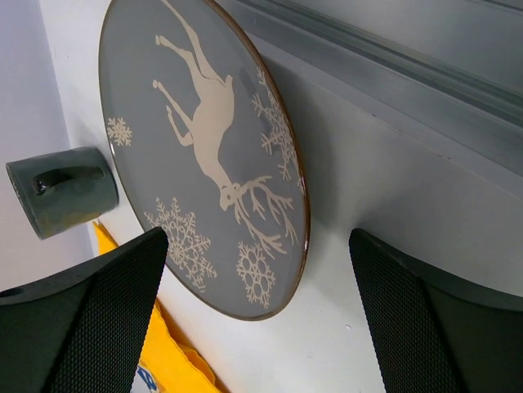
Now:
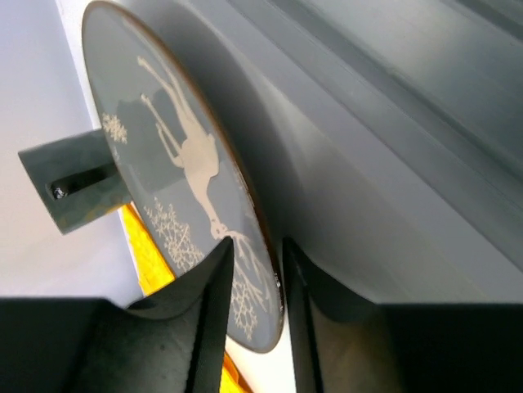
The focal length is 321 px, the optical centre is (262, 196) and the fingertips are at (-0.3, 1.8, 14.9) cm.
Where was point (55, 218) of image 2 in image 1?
[35, 217]
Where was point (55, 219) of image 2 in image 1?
[36, 218]
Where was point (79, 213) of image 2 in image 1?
[60, 213]
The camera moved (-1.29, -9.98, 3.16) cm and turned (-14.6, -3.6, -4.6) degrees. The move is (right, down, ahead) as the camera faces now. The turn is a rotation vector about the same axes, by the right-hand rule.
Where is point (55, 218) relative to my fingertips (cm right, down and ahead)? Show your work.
Match in image 1: (35, 217)
Lens distortion: small
Corrected for the turn = (35, 217) rotated by (14.6, 3.6, 4.6) degrees = (62, 118)
Parallax in y = 118 - 218 = -100 px
Pixels from centre = 118 - 196 = -78 px
Depth = (focal length · move down - pixels from centre · move ahead) / parallax = (321 · (-9.98) - (-78) · 3.16) / (-100) = (-3203.58 - (-246.48)) / (-100) = -2957.1 / (-100) = 29.6 cm
Right of the camera ≈ -19.4 cm
Down from the camera ≈ 2.0 cm
Offset = (right, down, depth) - fingertips = (-19.4, 2.0, 29.6) - (-0.3, 1.8, 14.9) = (-19.1, 0.2, 14.7) cm
Between the fingers? no
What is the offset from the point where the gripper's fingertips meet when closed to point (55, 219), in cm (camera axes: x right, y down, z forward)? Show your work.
Match in image 1: (36, 218)
Lens distortion: small
Corrected for the turn = (36, 218) rotated by (14.6, 3.6, 4.6) degrees = (63, 119)
Parallax in y = 119 - 219 = -100 px
Pixels from centre = 119 - 196 = -77 px
Depth = (focal length · move down - pixels from centre · move ahead) / parallax = (321 · (-9.98) - (-77) · 3.16) / (-100) = (-3203.58 - (-243.32)) / (-100) = -2960.26 / (-100) = 29.6 cm
Right of the camera ≈ -19.3 cm
Down from the camera ≈ 2.1 cm
Offset = (right, down, depth) - fingertips = (-19.3, 2.1, 29.6) - (-0.3, 1.8, 14.9) = (-19.0, 0.3, 14.7) cm
Between the fingers? no
